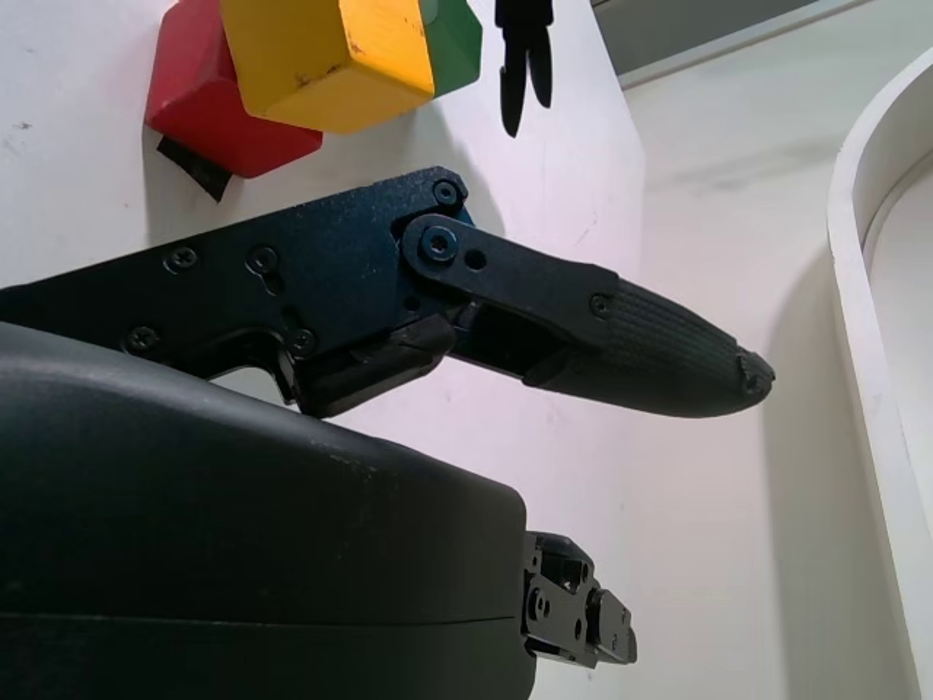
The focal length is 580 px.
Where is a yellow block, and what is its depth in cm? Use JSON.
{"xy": [338, 66], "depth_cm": 17.3}
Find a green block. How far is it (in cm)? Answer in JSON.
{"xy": [452, 25], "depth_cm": 33.7}
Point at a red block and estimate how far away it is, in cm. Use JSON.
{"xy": [196, 105], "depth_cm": 20.2}
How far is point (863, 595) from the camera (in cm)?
54.7
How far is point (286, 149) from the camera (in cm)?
22.9
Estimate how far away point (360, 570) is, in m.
0.067
